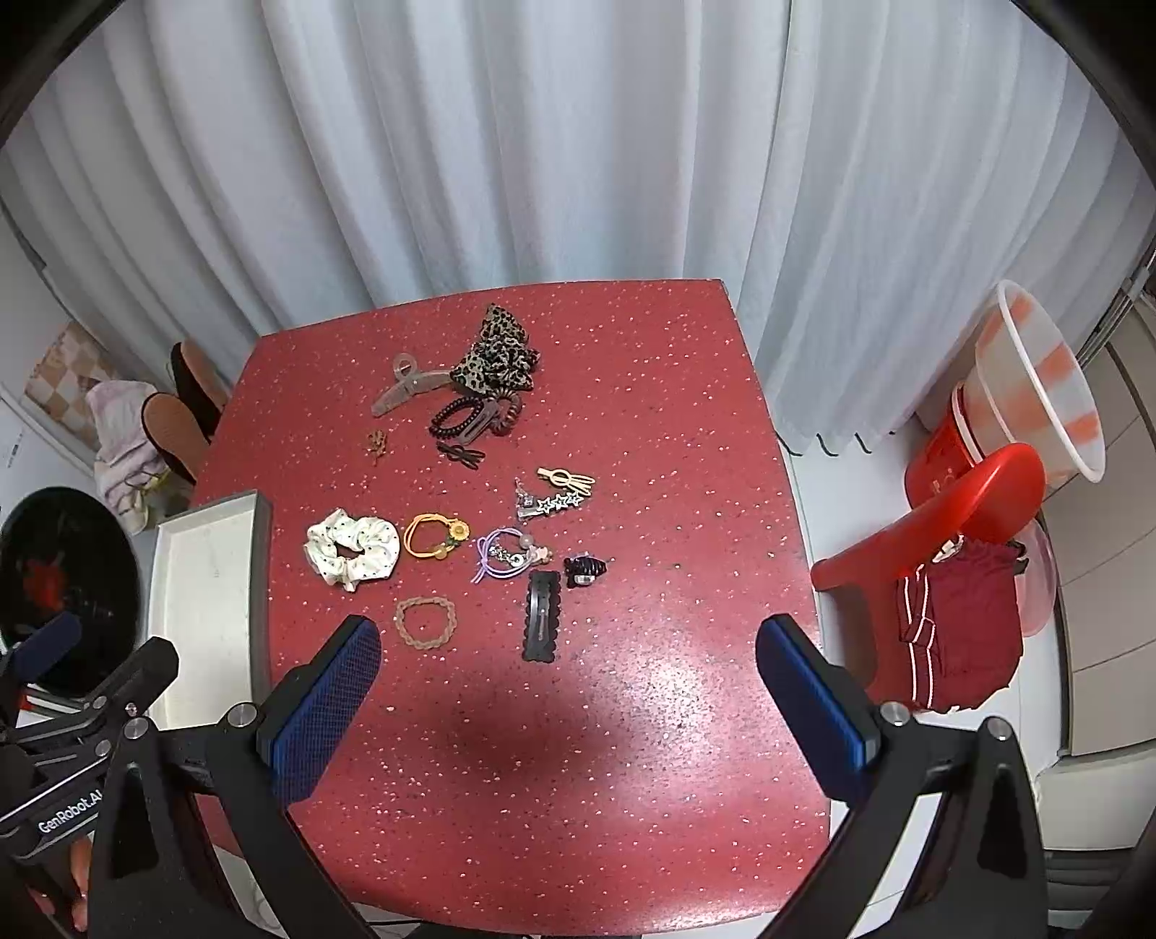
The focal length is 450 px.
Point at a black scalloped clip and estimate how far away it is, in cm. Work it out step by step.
Location: (543, 598)
Opposite edges: (538, 661), (546, 571)
Apparent size = √((546 - 538)² + (661 - 571)²) = 90 px
Real size ≈ 8.0 cm
Depth = focal length × real size / apparent size = 450 × 8.0 / 90 = 40.0 cm
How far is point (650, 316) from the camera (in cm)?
55.2
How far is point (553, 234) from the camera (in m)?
0.563
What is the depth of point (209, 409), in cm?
68.9
